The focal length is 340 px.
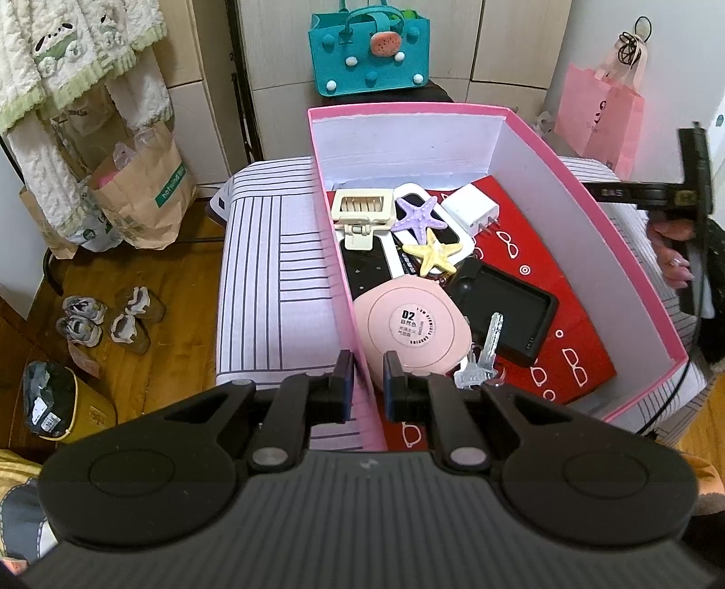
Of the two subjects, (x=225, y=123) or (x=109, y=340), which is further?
(x=225, y=123)

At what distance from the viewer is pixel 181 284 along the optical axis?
1.095 meters

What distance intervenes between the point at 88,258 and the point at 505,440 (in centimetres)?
169.8

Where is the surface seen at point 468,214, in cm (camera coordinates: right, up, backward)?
(9.8, 6.2, -31.0)

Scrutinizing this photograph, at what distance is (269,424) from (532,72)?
134.8 cm

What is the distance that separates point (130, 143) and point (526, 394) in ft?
3.870

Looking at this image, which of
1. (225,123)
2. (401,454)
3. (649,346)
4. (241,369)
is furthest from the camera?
(225,123)

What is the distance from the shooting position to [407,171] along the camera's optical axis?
34.7 cm

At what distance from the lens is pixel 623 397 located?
0.195m

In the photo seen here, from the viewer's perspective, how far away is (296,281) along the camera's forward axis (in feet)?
0.981

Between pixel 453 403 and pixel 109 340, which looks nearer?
pixel 453 403

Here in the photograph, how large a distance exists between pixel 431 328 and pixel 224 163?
4.038 ft

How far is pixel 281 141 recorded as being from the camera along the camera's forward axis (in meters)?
1.063

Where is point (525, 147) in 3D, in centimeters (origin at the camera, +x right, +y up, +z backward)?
(15.8, 13.1, -29.2)

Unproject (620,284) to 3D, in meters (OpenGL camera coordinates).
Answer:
(0.193, -0.004, -0.205)

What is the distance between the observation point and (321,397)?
0.096 m

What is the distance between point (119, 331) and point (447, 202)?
1109mm

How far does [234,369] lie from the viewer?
0.247 meters

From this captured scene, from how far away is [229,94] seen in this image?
106.8 centimetres

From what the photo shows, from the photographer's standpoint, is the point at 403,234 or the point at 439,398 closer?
the point at 439,398

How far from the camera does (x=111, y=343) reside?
944 mm

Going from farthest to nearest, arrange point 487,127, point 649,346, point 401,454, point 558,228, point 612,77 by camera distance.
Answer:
point 612,77
point 487,127
point 558,228
point 649,346
point 401,454

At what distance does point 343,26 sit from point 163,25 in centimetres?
53.3
